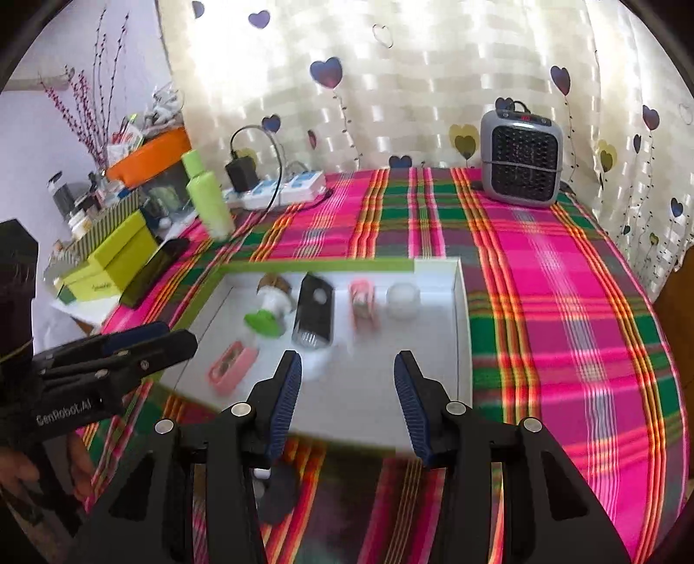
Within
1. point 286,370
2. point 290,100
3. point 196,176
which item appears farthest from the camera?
point 290,100

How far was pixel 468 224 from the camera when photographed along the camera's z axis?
29.2cm

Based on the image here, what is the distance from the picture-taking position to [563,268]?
21.0cm

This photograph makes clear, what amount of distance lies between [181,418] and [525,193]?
1.518ft

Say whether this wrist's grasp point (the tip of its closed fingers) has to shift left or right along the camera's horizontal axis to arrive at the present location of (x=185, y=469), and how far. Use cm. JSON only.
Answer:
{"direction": "left", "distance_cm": 5.0}

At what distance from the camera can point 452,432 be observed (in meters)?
0.07

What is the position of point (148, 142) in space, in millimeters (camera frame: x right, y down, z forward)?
(-426, -320, 390)

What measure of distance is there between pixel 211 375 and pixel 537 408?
245 mm

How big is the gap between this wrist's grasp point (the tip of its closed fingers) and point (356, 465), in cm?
7.2

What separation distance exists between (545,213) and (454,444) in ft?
1.20

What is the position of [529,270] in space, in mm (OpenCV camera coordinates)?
(184, -21, 220)

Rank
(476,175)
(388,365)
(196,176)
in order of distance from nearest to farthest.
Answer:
(388,365) → (196,176) → (476,175)

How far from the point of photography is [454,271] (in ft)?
0.68

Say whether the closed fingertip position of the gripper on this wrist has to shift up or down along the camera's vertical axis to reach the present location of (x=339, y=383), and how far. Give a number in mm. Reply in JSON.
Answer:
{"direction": "down", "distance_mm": 30}

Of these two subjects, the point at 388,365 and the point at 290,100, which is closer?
the point at 388,365

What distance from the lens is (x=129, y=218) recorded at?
0.38m

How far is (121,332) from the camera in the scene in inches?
5.62

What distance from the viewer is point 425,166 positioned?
47.3 cm

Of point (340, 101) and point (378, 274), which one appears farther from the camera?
point (340, 101)

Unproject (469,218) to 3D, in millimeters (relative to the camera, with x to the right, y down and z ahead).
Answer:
(156, -92, 302)

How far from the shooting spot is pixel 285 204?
1.407ft

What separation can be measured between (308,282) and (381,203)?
20.1cm

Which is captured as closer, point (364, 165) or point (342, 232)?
point (342, 232)

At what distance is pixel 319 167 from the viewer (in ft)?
1.72

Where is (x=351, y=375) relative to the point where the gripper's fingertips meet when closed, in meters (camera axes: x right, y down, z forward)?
(0.003, 0.025, 0.057)

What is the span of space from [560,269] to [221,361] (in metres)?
0.34

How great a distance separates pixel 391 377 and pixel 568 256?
243 mm
